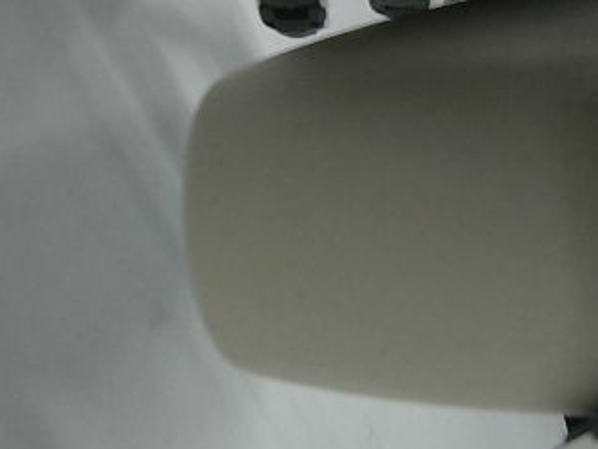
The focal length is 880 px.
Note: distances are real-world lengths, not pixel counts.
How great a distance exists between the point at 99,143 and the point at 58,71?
19 millimetres

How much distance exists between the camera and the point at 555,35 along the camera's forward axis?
0.342ft

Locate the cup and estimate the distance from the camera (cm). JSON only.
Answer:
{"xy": [442, 234], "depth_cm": 10.9}

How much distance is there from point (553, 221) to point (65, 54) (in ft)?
0.430

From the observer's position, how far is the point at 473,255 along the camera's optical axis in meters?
0.107

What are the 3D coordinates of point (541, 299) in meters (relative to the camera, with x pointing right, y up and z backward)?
(0.029, -0.009, -0.105)

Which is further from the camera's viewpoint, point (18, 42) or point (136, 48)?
point (136, 48)

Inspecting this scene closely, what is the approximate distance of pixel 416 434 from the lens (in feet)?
1.286

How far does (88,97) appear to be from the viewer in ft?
0.668

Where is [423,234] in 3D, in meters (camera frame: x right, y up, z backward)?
(0.016, -0.001, -0.111)

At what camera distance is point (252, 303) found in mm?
131

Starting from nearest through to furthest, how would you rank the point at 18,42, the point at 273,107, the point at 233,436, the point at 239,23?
the point at 273,107, the point at 18,42, the point at 233,436, the point at 239,23

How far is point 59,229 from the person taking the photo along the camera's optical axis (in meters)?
0.190

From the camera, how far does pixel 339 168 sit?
0.118 m

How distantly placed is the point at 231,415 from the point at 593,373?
0.514 feet

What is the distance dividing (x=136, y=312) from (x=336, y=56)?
4.12 inches

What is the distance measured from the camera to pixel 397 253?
0.113m

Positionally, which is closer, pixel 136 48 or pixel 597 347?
pixel 597 347
